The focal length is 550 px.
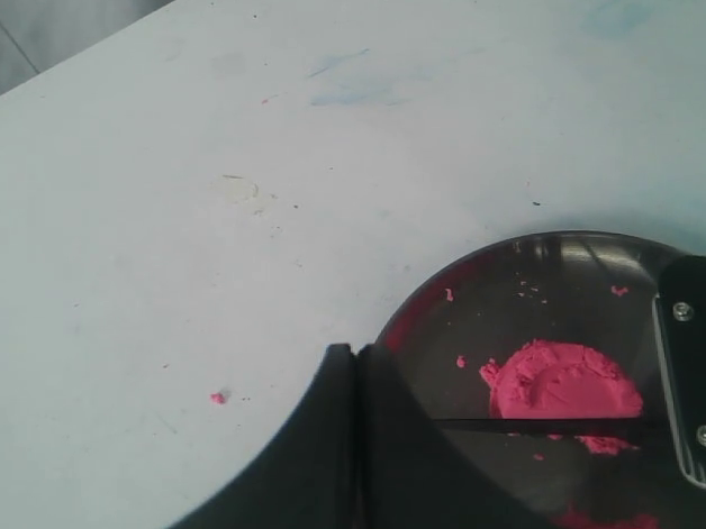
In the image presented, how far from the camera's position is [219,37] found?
49.1 centimetres

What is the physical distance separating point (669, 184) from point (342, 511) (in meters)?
0.379

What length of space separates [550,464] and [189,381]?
207 millimetres

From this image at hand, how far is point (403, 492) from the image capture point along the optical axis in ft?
0.223

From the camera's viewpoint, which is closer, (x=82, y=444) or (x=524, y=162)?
(x=82, y=444)

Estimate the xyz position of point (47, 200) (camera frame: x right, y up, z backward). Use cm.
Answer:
(-23.0, 4.9, -41.9)

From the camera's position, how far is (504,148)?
1.314 feet

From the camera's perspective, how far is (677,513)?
10.64 inches

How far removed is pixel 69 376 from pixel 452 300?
9.46 inches

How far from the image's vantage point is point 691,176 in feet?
1.212

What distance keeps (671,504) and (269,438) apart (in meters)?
0.204

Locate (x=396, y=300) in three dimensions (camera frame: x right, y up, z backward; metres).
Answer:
(0.027, -0.023, -0.350)

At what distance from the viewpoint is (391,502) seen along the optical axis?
6.6cm

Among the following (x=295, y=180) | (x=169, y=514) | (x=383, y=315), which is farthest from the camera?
(x=295, y=180)

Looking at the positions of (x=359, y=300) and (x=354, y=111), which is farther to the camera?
(x=354, y=111)

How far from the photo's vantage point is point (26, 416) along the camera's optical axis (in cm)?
33.9

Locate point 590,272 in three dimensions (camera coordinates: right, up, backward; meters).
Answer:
(0.140, -0.004, -0.329)

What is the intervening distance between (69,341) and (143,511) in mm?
121

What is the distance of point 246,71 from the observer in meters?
0.467

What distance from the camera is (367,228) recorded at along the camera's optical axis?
1.243 ft

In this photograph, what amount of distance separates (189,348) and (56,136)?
23.2 centimetres

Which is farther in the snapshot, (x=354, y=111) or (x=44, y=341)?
(x=354, y=111)

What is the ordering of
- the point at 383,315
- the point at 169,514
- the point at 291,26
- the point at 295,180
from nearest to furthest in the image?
the point at 169,514
the point at 383,315
the point at 295,180
the point at 291,26
